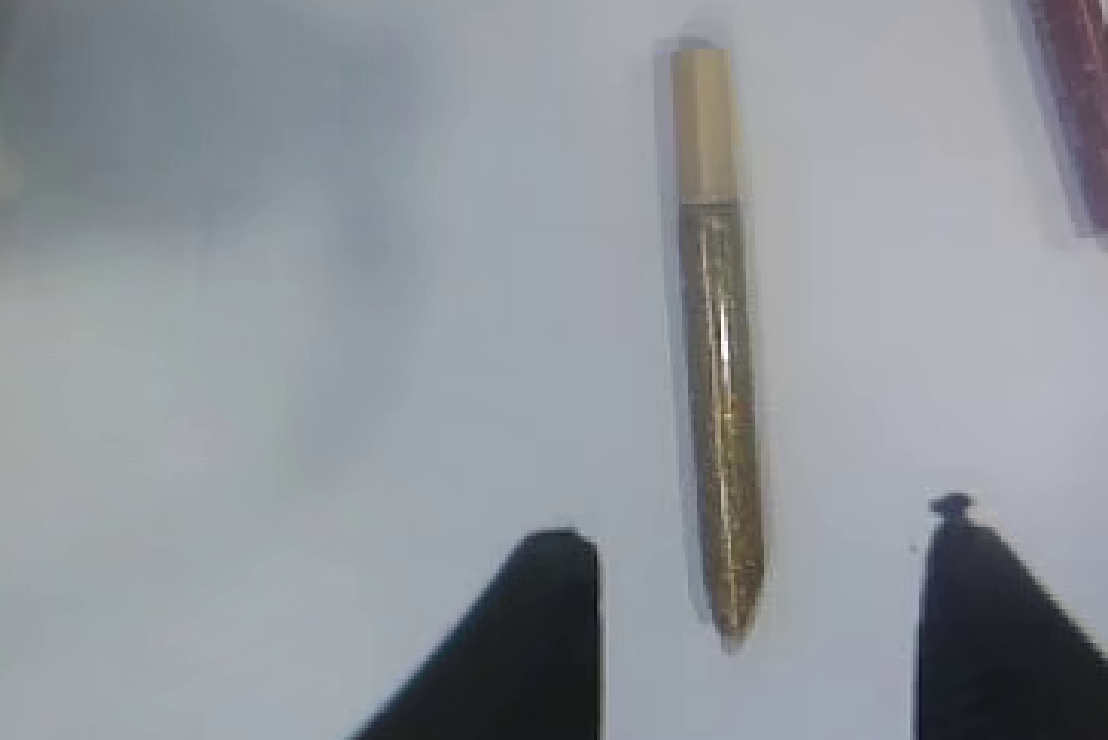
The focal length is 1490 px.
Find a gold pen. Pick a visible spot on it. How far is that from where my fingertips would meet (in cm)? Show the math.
Where the fingertips would meet: at (759, 637), depth ≈ 12.0 cm
Gold pen: at (701, 65), depth ≈ 30.8 cm
Forward = object depth - fingertip depth = 30.8 - 12.0 = 18.8 cm
Right of the fingertips ≈ -0.8 cm
Down from the fingertips ≈ -6.8 cm
Distance = √(forward² + right² + down²) = √(18.8² + (-0.8)² + (-6.8)²) = 20.0 cm
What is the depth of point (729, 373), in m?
0.317
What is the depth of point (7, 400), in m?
0.315
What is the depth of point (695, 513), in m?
0.331
